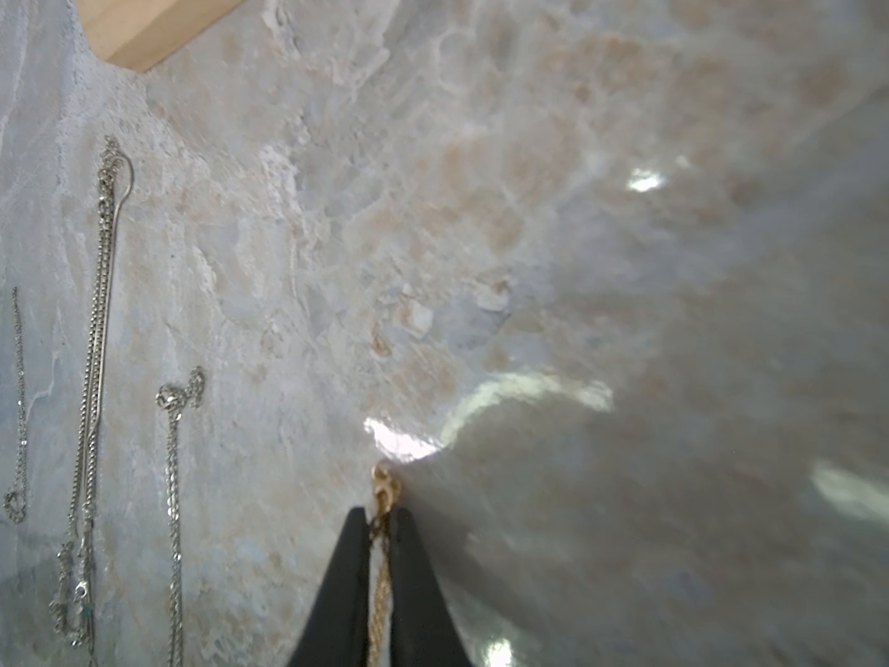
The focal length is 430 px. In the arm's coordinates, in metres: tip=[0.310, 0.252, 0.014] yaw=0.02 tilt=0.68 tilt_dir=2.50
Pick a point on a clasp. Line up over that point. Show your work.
Clasp: at (384, 487)
Going straight down, the gripper lands at: (388, 530)
Gap right in the picture ≈ -0.003 m
Gap up in the picture ≈ 0.008 m
Picture right, in the arm's axes = (cos(yaw), sin(yaw)) = (cos(0.02), sin(0.02)) = (1.000, 0.020)
Picture up, in the arm's axes = (-sin(yaw), cos(yaw)) = (-0.020, 1.000)
Move = gap right × picture right + gap up × picture up = -0.003 × (1.000, 0.020) + 0.008 × (-0.020, 1.000) = (-0.003, 0.008) m
Goal = tip + move = (0.310, 0.252) + (-0.003, 0.008) = (0.307, 0.260) m
Length of the move = √((-0.003)² + 0.008²) = 0.009 m
Already lined up (within 0.02 m)? 0.009 < 0.02, so yes
